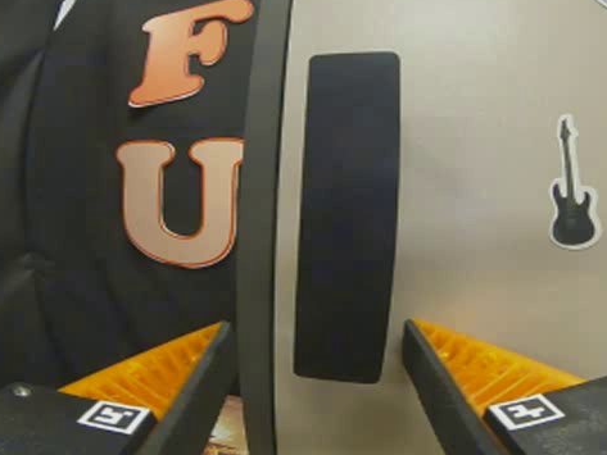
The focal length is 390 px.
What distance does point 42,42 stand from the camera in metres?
0.65

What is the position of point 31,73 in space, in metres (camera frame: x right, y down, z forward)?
(-0.633, -0.375, 0.643)

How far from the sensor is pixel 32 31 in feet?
2.05

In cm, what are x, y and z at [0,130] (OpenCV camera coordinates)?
(-67.6, -21.7, 62.0)

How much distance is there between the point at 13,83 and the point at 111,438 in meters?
0.93

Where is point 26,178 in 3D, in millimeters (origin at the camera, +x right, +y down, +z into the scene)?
(-616, -101, 682)

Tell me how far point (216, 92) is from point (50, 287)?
612mm

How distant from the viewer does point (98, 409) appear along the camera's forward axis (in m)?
0.07

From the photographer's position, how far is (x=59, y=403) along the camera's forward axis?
0.07 metres

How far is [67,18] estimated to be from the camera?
26.03 inches

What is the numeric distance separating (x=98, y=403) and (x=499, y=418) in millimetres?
98

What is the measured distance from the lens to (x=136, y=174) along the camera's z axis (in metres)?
0.76

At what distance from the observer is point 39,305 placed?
70.4 centimetres

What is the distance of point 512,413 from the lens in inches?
2.77

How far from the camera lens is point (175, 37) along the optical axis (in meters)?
0.72
